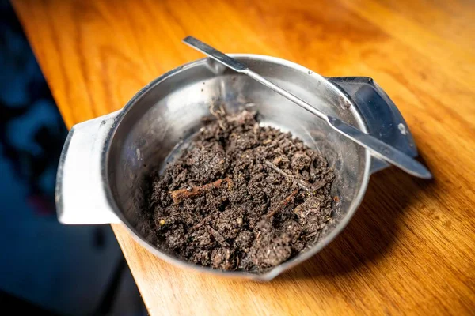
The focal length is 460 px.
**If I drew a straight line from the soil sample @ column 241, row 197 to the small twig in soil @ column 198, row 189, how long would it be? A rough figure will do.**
1 in

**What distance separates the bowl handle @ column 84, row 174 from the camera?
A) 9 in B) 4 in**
A

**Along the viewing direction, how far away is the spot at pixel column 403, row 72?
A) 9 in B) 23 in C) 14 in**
C

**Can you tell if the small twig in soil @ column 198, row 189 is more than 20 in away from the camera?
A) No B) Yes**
A

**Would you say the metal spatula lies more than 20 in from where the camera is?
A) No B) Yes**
A

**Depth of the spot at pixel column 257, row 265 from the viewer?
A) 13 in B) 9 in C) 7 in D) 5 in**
B

